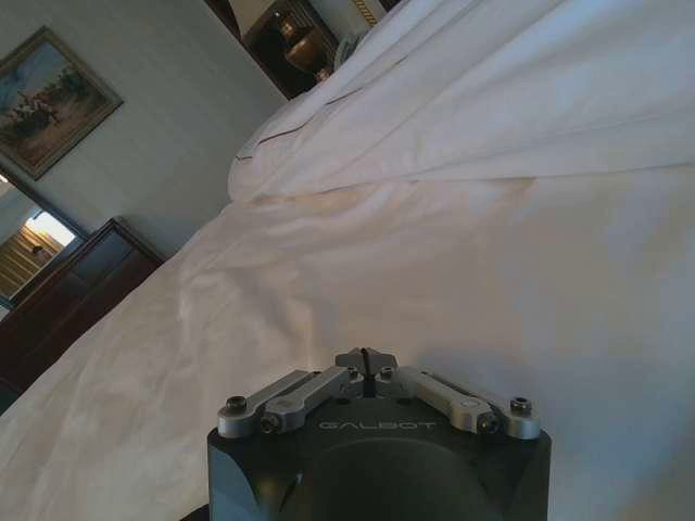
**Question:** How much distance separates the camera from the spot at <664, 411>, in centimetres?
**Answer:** Approximately 15.0 centimetres

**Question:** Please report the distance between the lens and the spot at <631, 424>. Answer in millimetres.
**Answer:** Approximately 154 millimetres

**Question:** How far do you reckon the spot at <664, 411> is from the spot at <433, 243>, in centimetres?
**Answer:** Approximately 20.4 centimetres

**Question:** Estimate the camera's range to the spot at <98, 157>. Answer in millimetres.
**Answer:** Approximately 2794 millimetres

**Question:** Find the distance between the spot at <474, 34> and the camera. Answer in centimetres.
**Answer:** Approximately 34.9 centimetres

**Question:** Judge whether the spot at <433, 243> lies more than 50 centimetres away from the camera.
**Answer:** No

